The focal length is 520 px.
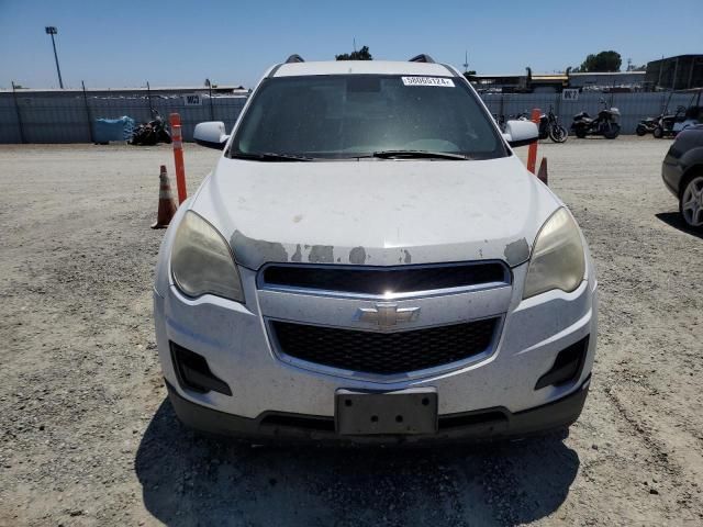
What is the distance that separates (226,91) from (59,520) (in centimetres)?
3654

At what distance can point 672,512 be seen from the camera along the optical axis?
2.04 metres

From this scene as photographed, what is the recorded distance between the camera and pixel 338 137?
3023mm

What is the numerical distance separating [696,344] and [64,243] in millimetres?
6020

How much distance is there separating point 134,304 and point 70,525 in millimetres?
2307

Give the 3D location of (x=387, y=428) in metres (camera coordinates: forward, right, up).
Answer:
(1.86, 0.13, -0.59)

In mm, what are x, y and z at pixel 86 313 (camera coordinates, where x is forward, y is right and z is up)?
(3918, -1991, -375)

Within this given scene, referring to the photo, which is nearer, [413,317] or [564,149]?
[413,317]

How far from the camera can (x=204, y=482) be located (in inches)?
86.3

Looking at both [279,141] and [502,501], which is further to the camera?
[279,141]

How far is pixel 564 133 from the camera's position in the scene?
65.3 feet

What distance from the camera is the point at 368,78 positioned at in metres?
3.42

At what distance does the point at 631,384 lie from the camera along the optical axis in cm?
294

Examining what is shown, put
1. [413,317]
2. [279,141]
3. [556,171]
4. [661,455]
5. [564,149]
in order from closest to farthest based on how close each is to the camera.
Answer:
[413,317]
[661,455]
[279,141]
[556,171]
[564,149]

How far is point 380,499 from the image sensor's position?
2107 mm

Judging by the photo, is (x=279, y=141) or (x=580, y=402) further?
(x=279, y=141)

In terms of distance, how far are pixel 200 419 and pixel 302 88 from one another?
2.21 m

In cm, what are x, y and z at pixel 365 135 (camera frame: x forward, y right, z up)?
(305, 8, 75)

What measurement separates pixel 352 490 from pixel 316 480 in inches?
6.2

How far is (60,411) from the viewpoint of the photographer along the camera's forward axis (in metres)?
2.69

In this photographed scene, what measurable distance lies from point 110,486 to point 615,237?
5.53 m

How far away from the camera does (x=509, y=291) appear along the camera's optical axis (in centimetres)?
188

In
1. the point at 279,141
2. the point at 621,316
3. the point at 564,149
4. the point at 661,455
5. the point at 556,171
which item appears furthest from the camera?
the point at 564,149
